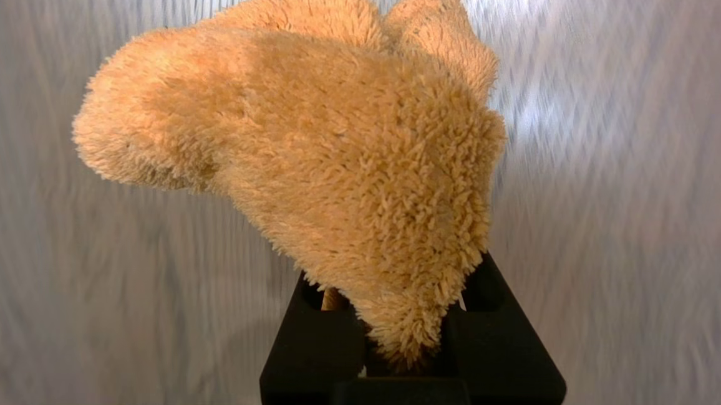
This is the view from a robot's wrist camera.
Operator: How much more distant than the surface at (x=648, y=286) is the surface at (x=113, y=288)? No need to be exact.
Robot: Roughly 4 cm.
Operator: dist the surface at (x=113, y=288) to the surface at (x=710, y=263)? No need to be exact.
Robot: Roughly 36 cm.
Operator: Distance of the surface at (x=668, y=332) from camera < 50 cm? Reply YES or NO.
Robot: YES.
Operator: From the camera's viewpoint, is the surface at (x=505, y=32) closer in than the surface at (x=605, y=365)? Reply YES or NO.
Robot: YES.
Operator: Compare the surface at (x=188, y=394) with the surface at (x=710, y=263): which one is closer to the camera?
Robot: The surface at (x=710, y=263).
Operator: Checking: how far is the surface at (x=505, y=32) from the surface at (x=648, y=286)? No need to be exact.
Robot: Roughly 16 cm.
